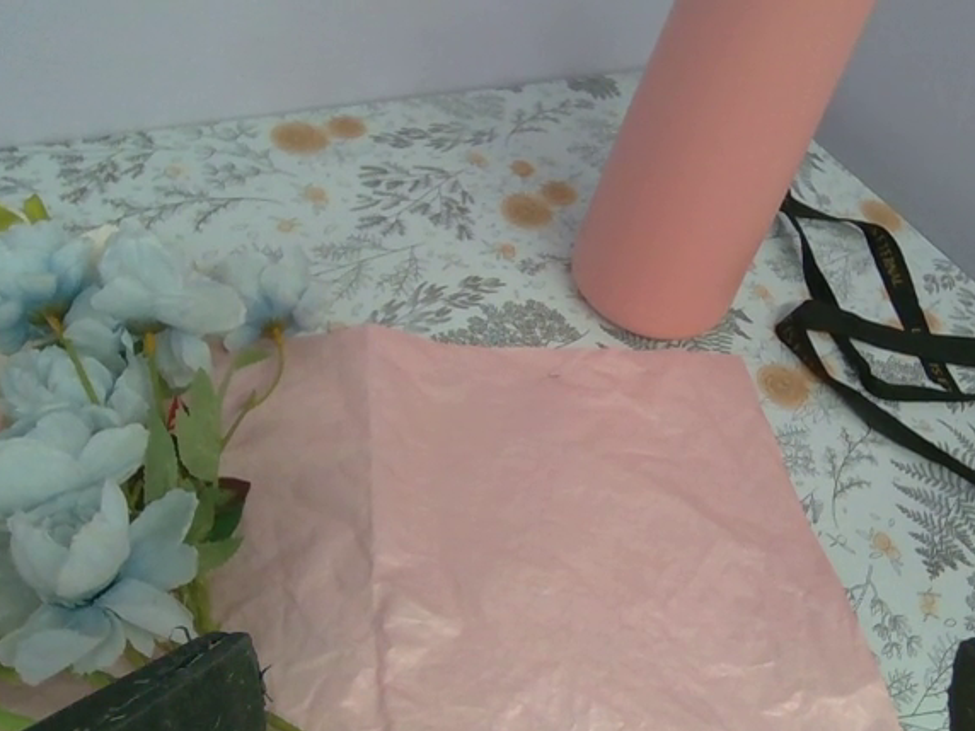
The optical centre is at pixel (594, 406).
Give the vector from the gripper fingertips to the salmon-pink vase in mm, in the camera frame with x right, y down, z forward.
(77, -212, 280)
